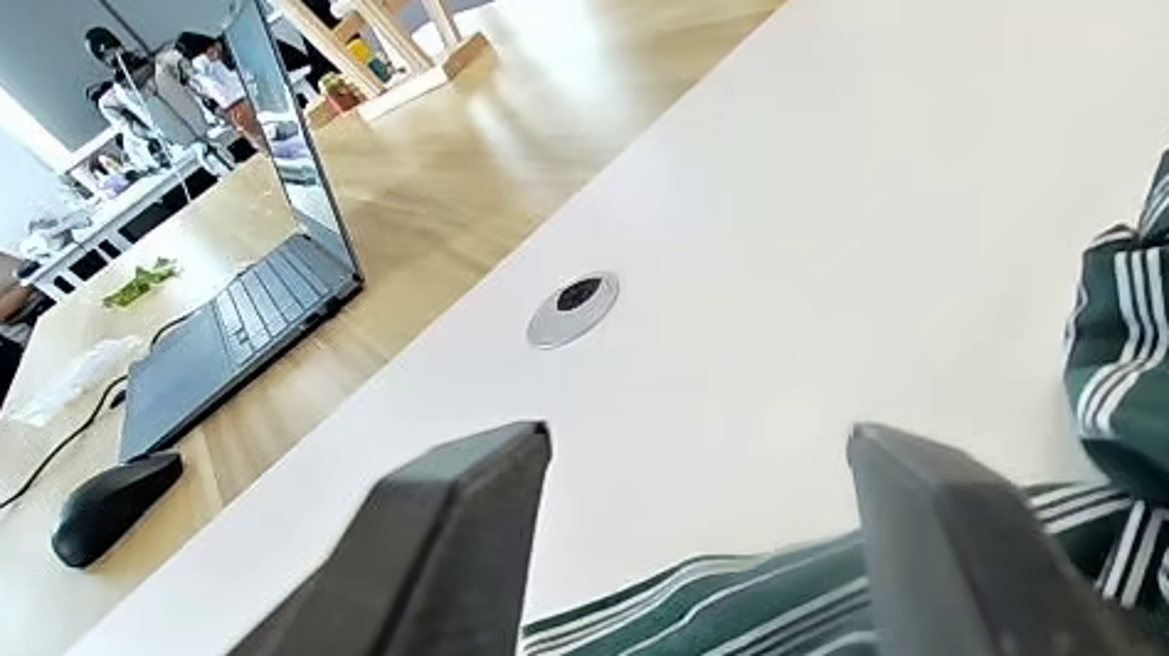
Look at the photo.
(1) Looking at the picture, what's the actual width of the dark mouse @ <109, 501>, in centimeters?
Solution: 4 centimeters
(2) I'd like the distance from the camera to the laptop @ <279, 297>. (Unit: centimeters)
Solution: 67 centimeters
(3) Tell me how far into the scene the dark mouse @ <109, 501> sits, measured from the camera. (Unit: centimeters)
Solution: 50 centimeters
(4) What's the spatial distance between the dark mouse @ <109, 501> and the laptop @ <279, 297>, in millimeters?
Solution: 230 millimeters
